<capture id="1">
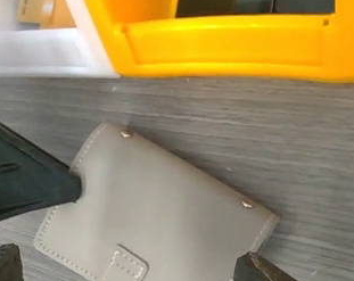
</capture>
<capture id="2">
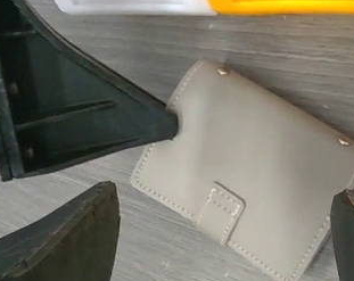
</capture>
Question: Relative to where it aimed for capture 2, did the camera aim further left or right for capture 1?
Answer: right

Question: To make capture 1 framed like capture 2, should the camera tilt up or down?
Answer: down

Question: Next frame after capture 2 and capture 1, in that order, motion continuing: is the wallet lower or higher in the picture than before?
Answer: lower

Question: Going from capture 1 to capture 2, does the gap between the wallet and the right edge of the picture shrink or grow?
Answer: shrink

